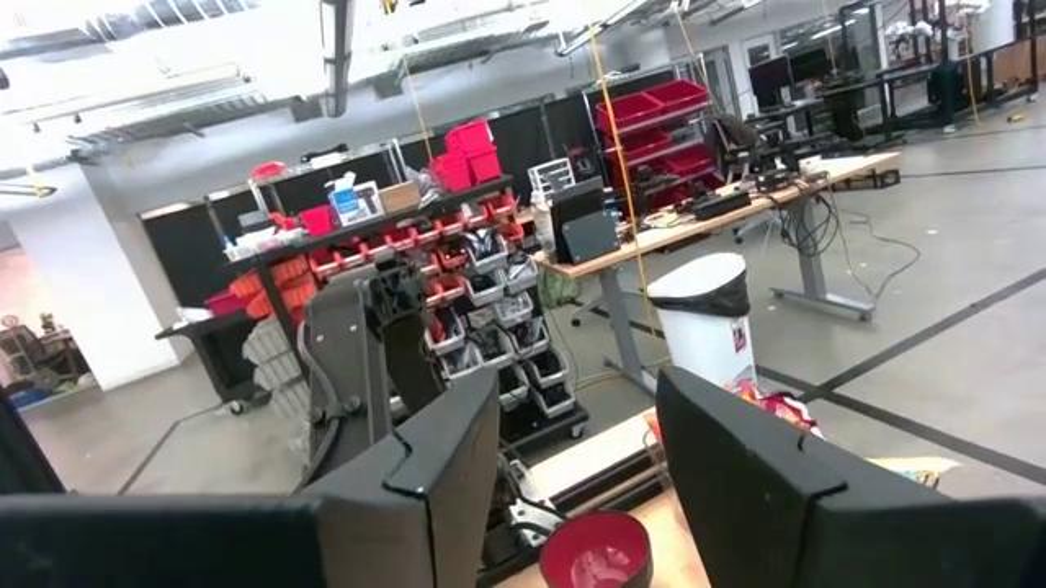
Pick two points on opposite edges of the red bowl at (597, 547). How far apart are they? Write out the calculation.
Physical size ~ 11.0 cm
Opposite edges: (543, 549), (649, 549)
Size in the image = 649 - 543 = 106 px
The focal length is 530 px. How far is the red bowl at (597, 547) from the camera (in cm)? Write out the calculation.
Depth = focal length * physical size / size in the image = 530 * 11.0 / 106 = 55.0 cm
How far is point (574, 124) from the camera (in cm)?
501.2
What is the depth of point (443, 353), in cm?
218.4
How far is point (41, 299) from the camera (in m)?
4.47
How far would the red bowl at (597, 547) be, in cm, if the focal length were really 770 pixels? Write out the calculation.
Depth = focal length * physical size / size in the image = 770 * 11.0 / 106 = 79.9 cm
